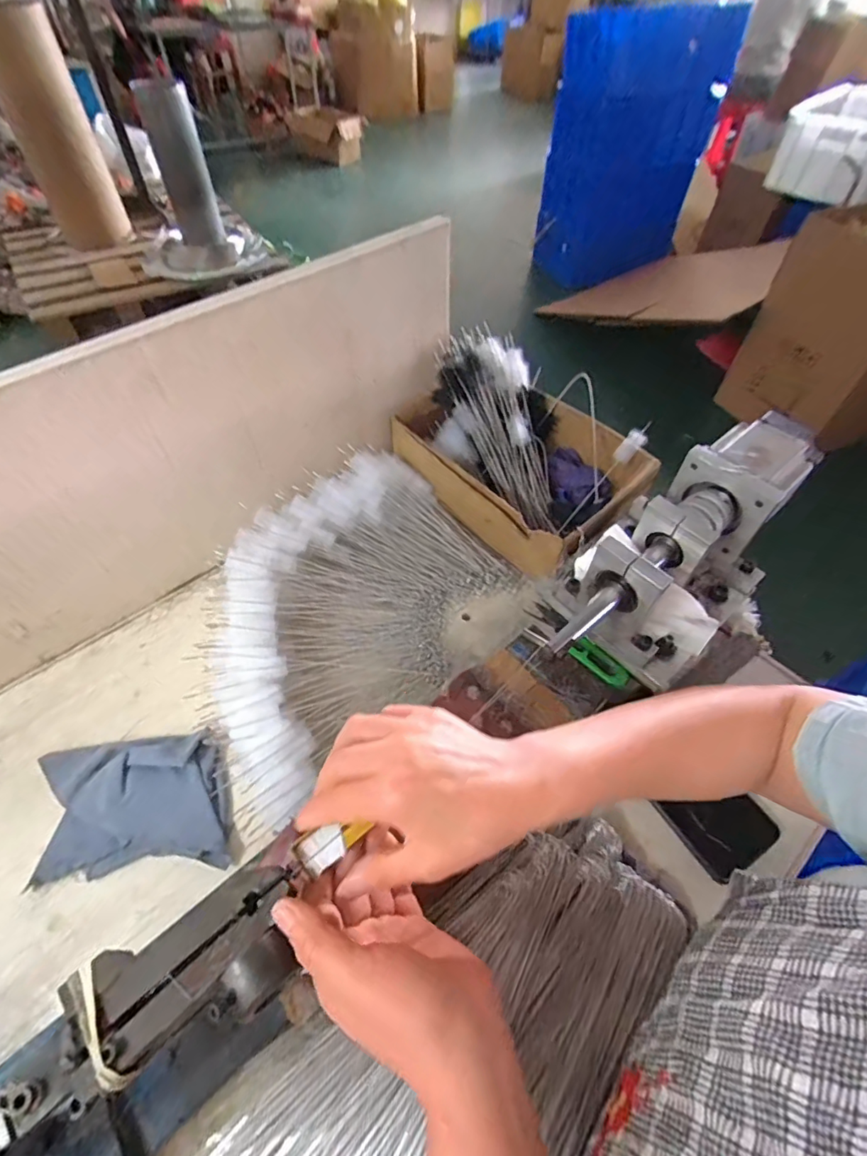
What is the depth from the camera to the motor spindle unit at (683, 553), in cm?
47.2
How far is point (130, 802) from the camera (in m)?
0.434
